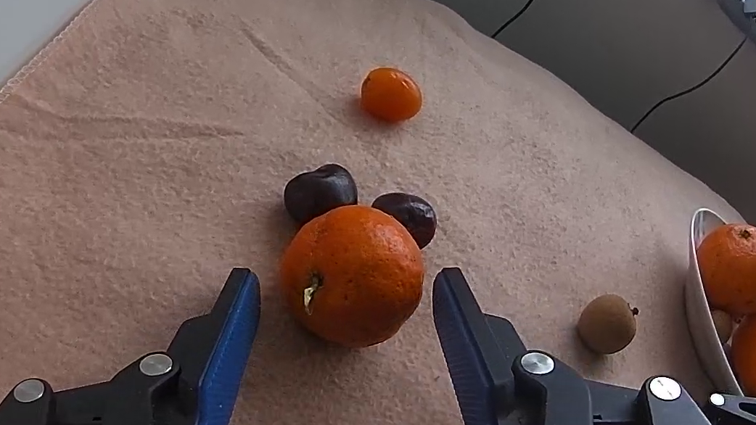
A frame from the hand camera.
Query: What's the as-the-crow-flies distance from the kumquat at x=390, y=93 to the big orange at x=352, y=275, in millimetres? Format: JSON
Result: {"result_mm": 106}
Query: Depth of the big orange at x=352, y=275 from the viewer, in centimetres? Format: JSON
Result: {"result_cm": 11.3}
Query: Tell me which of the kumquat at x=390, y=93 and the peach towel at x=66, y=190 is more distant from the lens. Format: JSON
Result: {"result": "kumquat"}
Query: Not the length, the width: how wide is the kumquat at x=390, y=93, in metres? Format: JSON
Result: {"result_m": 0.030}
